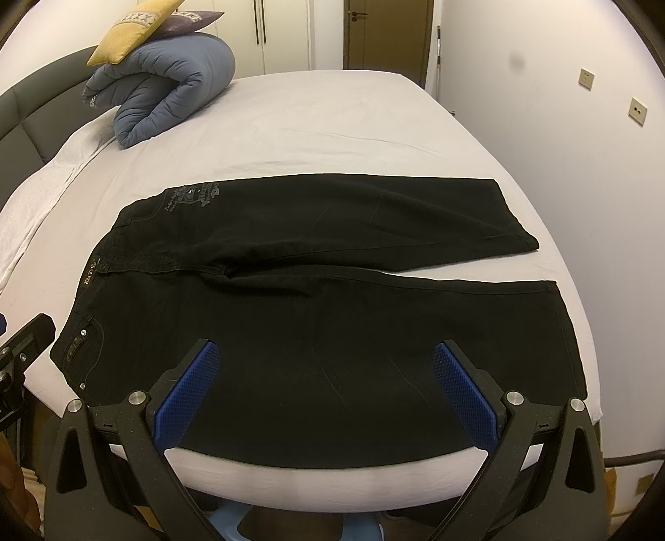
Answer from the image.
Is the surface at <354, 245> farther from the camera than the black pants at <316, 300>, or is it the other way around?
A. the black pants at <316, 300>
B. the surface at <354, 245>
B
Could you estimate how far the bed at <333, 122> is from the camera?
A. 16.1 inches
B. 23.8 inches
B
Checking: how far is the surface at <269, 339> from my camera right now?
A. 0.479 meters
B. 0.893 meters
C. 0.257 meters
C
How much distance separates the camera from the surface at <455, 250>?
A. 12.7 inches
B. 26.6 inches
A
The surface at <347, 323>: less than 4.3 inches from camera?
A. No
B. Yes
A
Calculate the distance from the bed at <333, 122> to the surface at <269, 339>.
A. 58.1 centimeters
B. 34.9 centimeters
A
